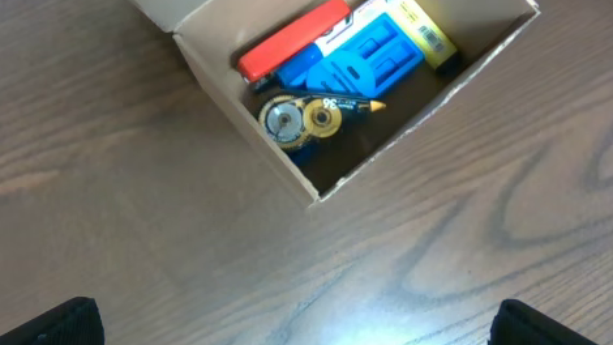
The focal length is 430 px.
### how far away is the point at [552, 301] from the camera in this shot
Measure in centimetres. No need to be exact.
That's 35cm.

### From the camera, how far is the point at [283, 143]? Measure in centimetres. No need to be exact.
Roughly 31cm.

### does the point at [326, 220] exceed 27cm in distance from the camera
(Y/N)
Y

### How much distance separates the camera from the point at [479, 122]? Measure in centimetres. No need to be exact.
About 37cm from the camera.

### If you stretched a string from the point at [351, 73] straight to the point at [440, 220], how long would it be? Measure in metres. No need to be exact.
Somewhere around 0.14m.

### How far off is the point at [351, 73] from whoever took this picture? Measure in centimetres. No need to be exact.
33cm from the camera.

